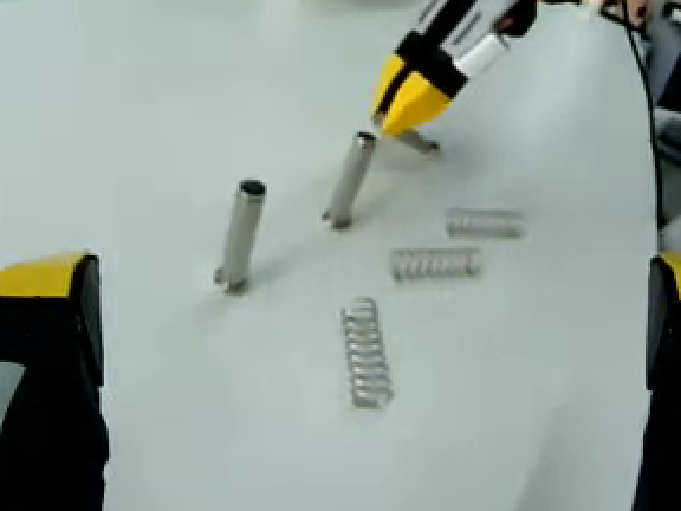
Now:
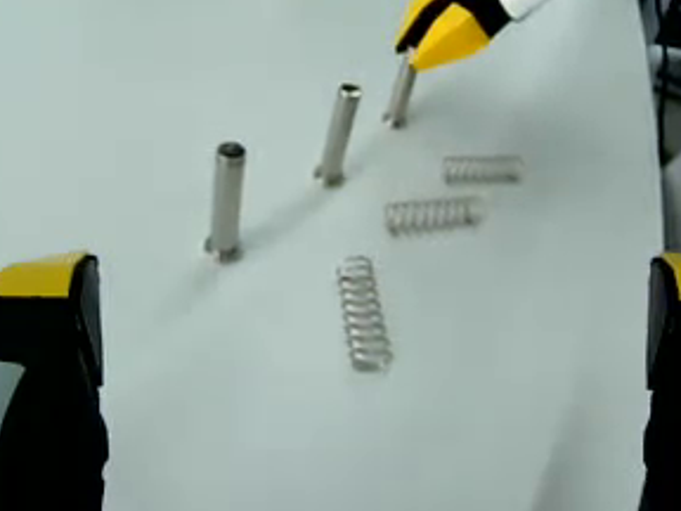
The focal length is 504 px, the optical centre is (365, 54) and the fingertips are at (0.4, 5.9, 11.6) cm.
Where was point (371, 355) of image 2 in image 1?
[372, 392]
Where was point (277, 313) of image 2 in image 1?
[282, 347]
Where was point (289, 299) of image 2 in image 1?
[294, 334]
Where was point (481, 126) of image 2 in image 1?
[483, 180]
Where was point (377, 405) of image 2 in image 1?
[374, 441]
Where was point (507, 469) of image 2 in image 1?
[494, 505]
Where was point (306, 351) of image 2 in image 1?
[307, 386]
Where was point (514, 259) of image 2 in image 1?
[511, 309]
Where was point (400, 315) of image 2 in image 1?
[402, 357]
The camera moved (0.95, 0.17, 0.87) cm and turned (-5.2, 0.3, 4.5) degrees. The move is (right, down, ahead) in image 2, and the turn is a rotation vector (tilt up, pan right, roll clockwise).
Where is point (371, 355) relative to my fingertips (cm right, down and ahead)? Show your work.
Match in image 1: (372, 392)
Lens distortion: too large to triangulate
Depth by eye: about 17.4 cm
Right of the camera: about 0.3 cm
Down from the camera: about 11.9 cm
From the fingertips = (right, down, depth) - fingertips = (0.3, 11.9, 17.4) - (0.4, 5.9, 11.6) = (-0.1, 6.0, 5.8) cm
Is that point where the fingertips would close? no
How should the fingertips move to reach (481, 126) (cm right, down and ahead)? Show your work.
Match in image 1: (483, 180)
Lens distortion: small
With the camera's turn undone = (483, 180) rotated by (5.2, -0.3, -4.5) degrees = (486, 123)
Shift in x = 486 - 481 = 5 px, too small to triangulate
Depth by eye: about 36.9 cm
Right of the camera: about 8.7 cm
Down from the camera: about 5.4 cm
From the fingertips = (right, down, depth) - fingertips = (8.7, 5.4, 36.9) - (0.4, 5.9, 11.6) = (8.3, -0.5, 25.3) cm
Is that point where the fingertips would close? no
